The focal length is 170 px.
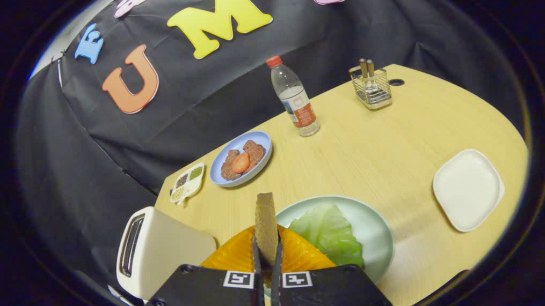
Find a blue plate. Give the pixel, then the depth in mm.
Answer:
(223, 173), 472 mm

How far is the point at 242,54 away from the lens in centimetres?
56.9

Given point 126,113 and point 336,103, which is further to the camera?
point 126,113

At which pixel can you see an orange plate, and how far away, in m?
(237,254), 0.090 m

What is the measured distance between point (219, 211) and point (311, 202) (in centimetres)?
23.6

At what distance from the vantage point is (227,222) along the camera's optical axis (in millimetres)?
345

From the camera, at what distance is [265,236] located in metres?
0.111

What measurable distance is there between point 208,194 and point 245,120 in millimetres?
418

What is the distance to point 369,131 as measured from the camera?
0.360m

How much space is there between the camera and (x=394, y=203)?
0.688 ft

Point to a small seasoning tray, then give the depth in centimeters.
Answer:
(187, 182), 53.3 centimeters

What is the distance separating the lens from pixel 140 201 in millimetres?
715

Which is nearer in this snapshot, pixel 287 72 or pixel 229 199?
pixel 287 72

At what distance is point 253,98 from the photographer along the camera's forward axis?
0.689 metres

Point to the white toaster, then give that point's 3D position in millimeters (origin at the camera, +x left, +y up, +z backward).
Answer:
(158, 249), at (164, -162, -168)

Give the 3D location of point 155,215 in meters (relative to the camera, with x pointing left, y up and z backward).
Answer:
(0.183, -0.113, -0.207)

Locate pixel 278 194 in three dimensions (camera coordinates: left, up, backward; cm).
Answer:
(-1.3, -9.9, -34.6)

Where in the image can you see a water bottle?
(294, 98)

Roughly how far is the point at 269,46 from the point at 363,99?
435mm

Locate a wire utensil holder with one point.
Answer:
(372, 88)

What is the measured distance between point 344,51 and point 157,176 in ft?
3.931

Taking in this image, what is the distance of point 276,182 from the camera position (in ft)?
1.238
